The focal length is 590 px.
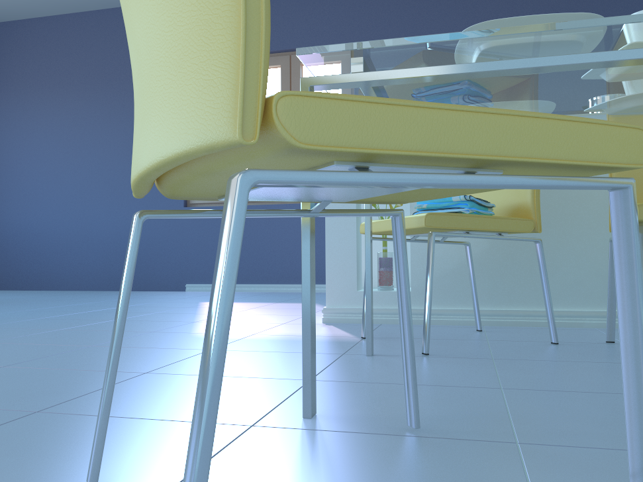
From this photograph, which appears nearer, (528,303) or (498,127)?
(498,127)

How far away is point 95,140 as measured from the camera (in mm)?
5187

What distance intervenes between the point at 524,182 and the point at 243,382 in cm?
88

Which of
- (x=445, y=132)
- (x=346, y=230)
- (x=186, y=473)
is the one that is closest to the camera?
(x=186, y=473)

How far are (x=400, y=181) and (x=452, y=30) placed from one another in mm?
4441

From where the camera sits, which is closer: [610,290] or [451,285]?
[610,290]

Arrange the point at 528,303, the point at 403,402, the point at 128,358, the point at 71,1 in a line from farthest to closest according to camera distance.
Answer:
the point at 71,1 → the point at 528,303 → the point at 128,358 → the point at 403,402

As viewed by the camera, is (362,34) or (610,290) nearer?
(610,290)

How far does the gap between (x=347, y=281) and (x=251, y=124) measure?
2.02 meters

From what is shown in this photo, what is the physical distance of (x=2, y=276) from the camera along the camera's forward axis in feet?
17.6

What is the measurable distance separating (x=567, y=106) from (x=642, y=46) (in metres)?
0.36

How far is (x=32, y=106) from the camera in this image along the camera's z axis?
5353 mm

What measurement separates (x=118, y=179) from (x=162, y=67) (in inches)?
194

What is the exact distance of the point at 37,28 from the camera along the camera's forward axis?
536 cm

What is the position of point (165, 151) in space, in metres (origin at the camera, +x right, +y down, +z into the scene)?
(-0.13, -0.07, 0.47)

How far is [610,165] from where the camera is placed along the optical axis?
0.53 m

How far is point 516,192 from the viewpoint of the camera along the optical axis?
1808mm

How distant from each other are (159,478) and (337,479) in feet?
0.69

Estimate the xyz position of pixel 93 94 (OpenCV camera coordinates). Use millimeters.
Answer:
(-2023, -1303, 5205)

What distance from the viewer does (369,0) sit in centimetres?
464

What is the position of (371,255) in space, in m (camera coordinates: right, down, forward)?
(0.13, 0.04, 1.57)

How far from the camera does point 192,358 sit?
1.53 metres

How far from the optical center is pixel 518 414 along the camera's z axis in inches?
37.8
